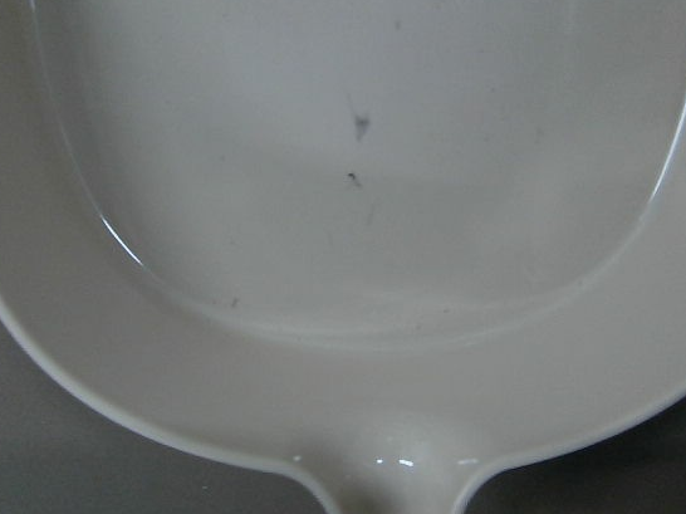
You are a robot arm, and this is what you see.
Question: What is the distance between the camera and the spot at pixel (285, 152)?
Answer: Estimated at 7.4 inches.

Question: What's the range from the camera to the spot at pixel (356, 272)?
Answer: Estimated at 7.5 inches.

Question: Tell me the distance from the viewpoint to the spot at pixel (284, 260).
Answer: Close to 7.5 inches.

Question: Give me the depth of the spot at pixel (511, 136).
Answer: Around 7.4 inches.

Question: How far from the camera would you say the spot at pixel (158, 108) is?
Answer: Maybe 7.4 inches.

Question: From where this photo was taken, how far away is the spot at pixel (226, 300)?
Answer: That's 7.5 inches.

